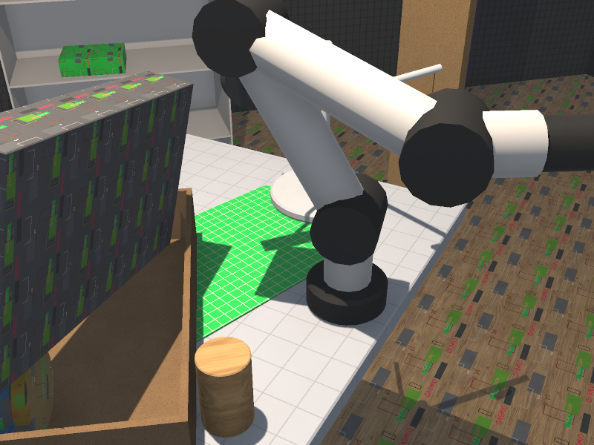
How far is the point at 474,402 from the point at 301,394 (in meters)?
1.111

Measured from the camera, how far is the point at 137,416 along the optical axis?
578mm

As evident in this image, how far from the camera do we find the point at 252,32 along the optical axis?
1.808 feet

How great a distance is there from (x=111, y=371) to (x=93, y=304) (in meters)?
0.078

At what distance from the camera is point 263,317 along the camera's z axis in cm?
70.4

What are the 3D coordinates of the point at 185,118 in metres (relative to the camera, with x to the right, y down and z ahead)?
(-0.122, -0.114, 0.685)

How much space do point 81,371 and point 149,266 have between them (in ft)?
0.597

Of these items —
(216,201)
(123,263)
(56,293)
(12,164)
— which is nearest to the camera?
(12,164)

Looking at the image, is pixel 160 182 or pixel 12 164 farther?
pixel 160 182

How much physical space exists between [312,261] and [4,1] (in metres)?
1.610

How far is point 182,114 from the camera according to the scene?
26.49 inches

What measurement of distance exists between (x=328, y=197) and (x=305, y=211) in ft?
0.795

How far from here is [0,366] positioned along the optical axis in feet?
1.545

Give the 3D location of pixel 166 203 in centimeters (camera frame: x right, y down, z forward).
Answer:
(-14.7, -2.1, 70.6)

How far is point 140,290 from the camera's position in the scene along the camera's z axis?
2.421ft

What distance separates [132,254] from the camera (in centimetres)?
65.3

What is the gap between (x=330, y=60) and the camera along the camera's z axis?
20.69 inches

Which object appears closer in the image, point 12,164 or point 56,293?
point 12,164

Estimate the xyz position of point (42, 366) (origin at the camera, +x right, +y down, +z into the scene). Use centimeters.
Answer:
(-22.7, 12.9, 55.7)

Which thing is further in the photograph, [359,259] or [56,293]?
[359,259]

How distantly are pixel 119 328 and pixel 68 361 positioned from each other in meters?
0.065

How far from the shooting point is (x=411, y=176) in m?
0.484

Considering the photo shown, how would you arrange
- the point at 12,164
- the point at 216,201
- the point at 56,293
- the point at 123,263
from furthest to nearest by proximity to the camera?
the point at 216,201 > the point at 123,263 > the point at 56,293 > the point at 12,164
